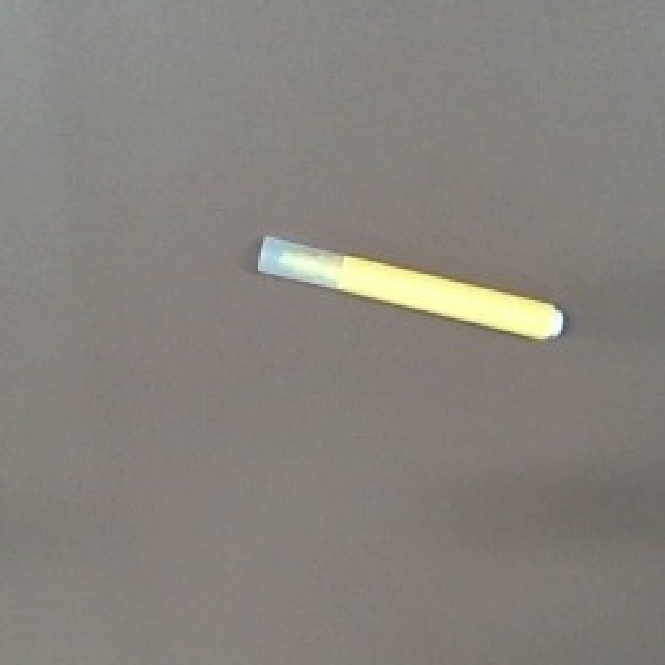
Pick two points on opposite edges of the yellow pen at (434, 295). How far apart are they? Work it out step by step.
Real size ≈ 13.4 cm
Edges: (259, 254), (561, 325)
Apparent size = √((561 − 259)² + (325 − 254)²) = 310 px
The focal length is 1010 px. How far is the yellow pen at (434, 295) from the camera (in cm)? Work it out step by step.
Distance from the camera = focal length × real size / apparent size = 1010 × 13.4 / 310 = 43.7 cm
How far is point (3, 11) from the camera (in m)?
0.411
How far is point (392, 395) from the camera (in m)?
0.455
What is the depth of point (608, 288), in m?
0.434
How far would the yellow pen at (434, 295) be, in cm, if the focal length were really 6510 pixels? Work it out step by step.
Distance from the camera = focal length × real size / apparent size = 6510 × 13.4 / 310 = 281.4 cm
